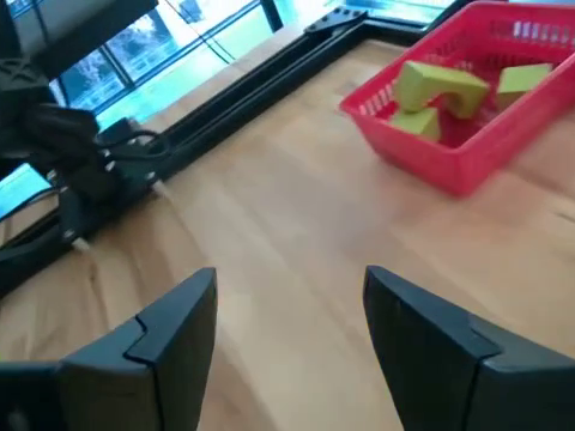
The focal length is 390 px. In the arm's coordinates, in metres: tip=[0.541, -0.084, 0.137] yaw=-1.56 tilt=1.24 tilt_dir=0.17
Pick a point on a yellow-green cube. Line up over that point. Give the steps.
Yellow-green cube: at (520, 78)
Where the gripper would land: below the picture
Error right in the picture ≈ 0.150 m
Error up in the picture ≈ 0.200 m
Picture right, in the arm's axes = (cos(yaw), sin(yaw)) = (cos(-1.56), sin(-1.56)) = (0.011, -1.000)
Picture up, in the arm's axes = (-sin(yaw), cos(yaw)) = (1.000, 0.011)
Move = error right × picture right + error up × picture up = 0.150 × (0.011, -1.000) + 0.200 × (1.000, 0.011) = (0.202, -0.148) m
Goal = tip + move = (0.541, -0.084) + (0.202, -0.148) = (0.743, -0.232) m
Distance to move = √(0.202² + (-0.148)²) = 0.250 m
Lined up before the move (within 0.02 m)? 0.250 ≥ 0.02, so no
